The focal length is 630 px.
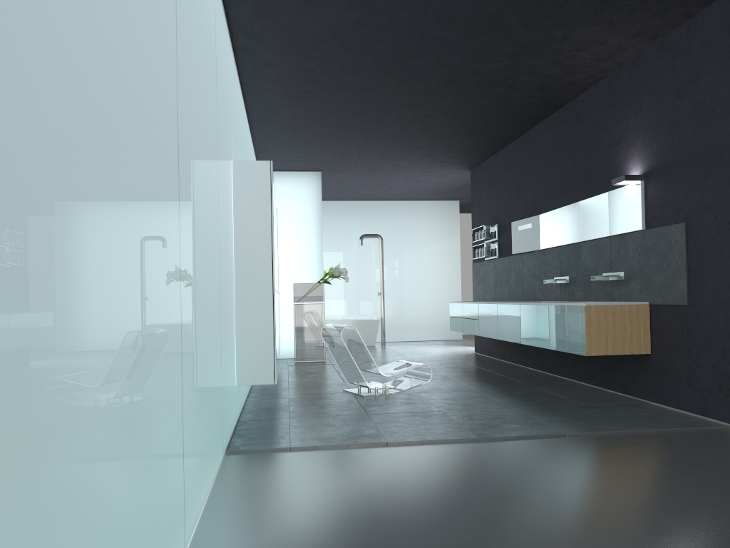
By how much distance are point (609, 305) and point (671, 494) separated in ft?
10.5

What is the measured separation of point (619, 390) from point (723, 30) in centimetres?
395

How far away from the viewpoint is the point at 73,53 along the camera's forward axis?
1.53m

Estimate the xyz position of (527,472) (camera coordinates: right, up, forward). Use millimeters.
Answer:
(1112, -1256, 4314)

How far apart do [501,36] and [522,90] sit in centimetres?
180

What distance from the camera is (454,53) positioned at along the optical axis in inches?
266

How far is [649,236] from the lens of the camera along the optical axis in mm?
6751

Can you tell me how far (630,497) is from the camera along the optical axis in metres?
3.73

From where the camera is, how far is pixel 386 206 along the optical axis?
55.4ft

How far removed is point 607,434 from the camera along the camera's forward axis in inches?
213

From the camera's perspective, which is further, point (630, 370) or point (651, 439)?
point (630, 370)

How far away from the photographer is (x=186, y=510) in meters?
3.08

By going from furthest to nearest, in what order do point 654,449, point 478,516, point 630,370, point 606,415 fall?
point 630,370 → point 606,415 → point 654,449 → point 478,516

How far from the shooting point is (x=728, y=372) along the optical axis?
561 cm

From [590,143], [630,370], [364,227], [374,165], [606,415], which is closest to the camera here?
[606,415]

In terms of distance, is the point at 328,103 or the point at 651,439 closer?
the point at 651,439

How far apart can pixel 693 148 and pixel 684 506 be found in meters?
3.78

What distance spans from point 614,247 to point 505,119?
2.89 metres

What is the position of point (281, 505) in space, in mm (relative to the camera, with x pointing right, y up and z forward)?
(-494, -1282, 3724)

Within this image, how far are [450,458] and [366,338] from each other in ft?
35.6

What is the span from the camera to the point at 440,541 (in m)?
3.12

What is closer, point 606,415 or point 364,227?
point 606,415

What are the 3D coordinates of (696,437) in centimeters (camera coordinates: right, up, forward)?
(275, -124, 524)
